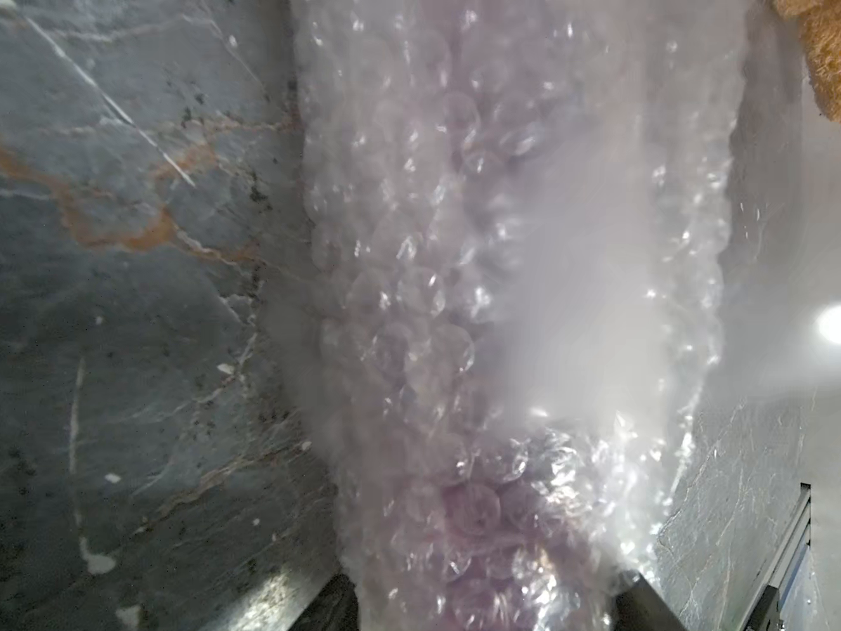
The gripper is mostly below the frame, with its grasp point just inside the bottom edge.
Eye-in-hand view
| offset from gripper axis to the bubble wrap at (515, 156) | 6 millimeters right, then 85 millimeters up |
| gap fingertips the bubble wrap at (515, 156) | 87 millimeters |
